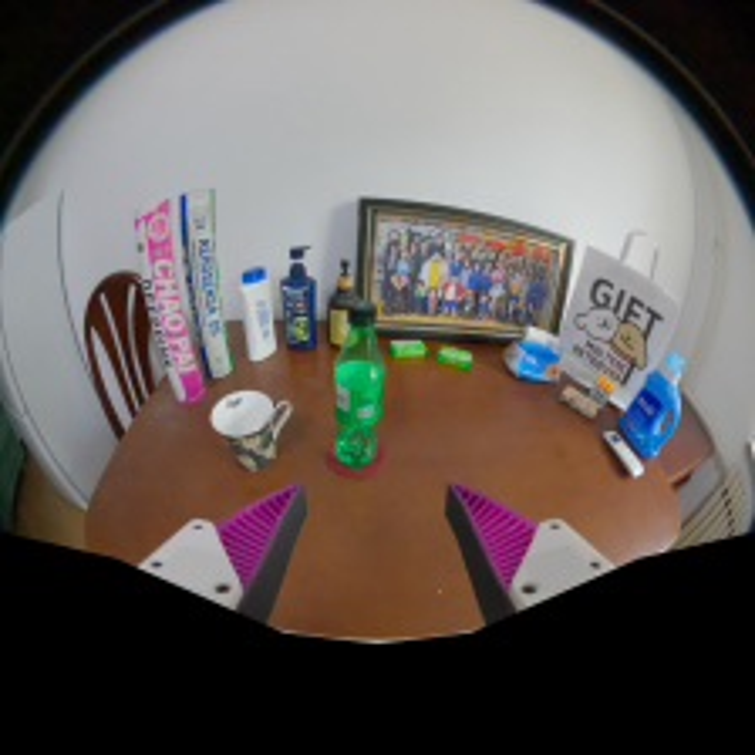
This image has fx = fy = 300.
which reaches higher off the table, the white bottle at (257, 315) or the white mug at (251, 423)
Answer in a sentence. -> It's the white bottle.
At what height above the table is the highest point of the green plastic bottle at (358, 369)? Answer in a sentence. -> Its top is 24.5 cm up.
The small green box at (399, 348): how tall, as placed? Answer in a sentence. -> It's 2.5 cm tall.
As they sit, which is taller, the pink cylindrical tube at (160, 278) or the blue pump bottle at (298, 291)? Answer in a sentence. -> The pink cylindrical tube is taller.
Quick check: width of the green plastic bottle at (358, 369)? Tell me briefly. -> 5.5 cm
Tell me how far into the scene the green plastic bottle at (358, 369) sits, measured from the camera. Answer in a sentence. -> The camera is 32.5 cm from the green plastic bottle at (358, 369).
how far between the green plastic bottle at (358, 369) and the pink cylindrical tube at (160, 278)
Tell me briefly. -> About 36.1 cm.
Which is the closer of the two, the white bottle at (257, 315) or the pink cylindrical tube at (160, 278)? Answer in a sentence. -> The pink cylindrical tube is the nearer one.
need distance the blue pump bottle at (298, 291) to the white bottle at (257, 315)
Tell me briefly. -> Straight line: 10.1 cm.
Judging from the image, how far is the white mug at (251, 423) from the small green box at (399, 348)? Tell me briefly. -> ~39.0 cm
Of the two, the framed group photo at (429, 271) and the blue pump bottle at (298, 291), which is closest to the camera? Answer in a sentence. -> That would be the blue pump bottle.
